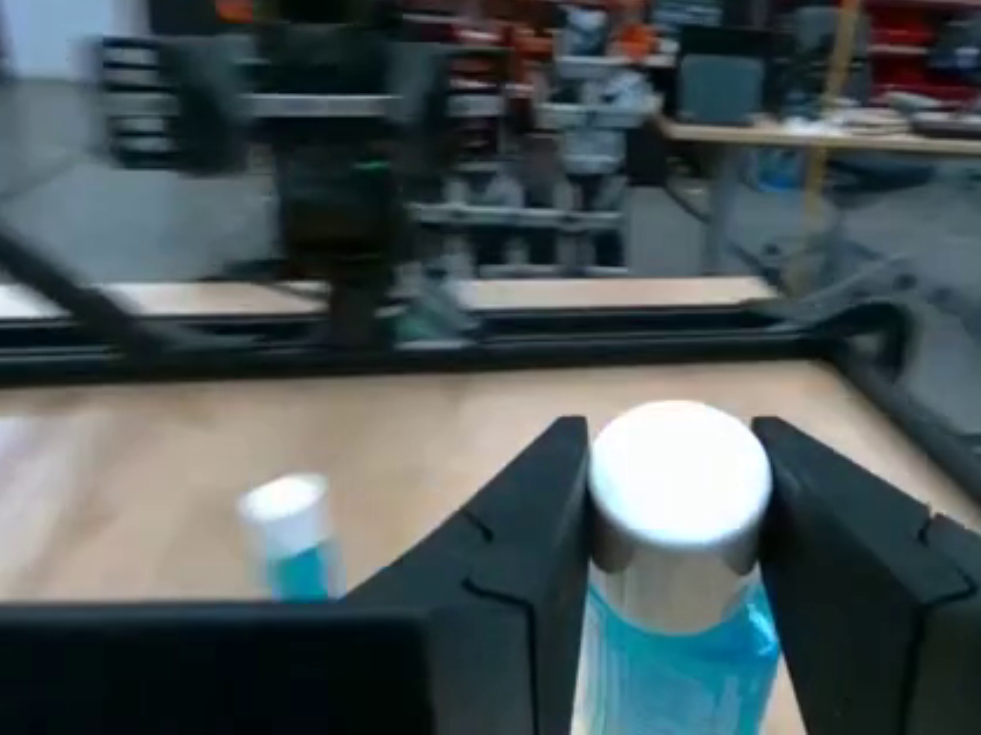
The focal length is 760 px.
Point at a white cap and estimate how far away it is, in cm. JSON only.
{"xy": [680, 469], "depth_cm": 8.9}
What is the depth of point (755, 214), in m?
4.009
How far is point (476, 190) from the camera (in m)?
2.143
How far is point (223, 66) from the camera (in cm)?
31.1
